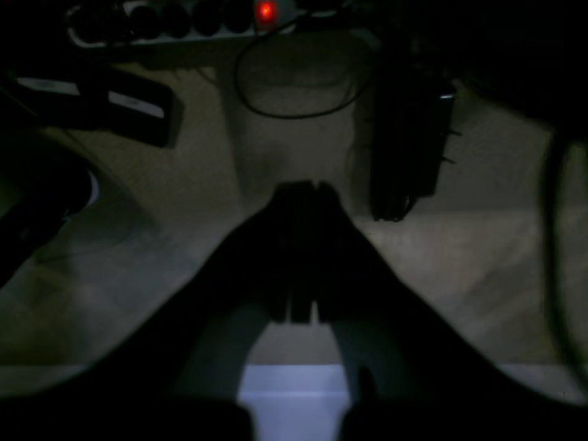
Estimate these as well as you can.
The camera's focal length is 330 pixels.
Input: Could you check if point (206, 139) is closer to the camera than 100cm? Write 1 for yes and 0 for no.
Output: 1
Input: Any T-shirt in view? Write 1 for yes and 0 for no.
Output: 0
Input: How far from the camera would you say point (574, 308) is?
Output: Roughly 84.9cm
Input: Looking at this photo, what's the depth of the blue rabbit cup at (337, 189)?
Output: Not in frame
